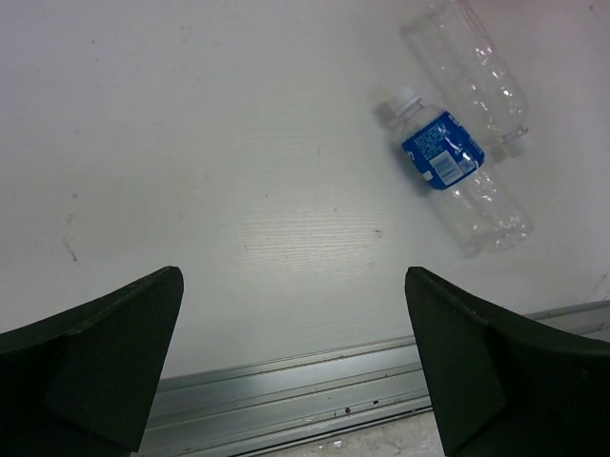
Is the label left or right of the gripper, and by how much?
14.8 centimetres right.
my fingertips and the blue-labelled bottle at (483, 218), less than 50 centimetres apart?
Yes.
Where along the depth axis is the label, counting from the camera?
Around 38.8 centimetres.
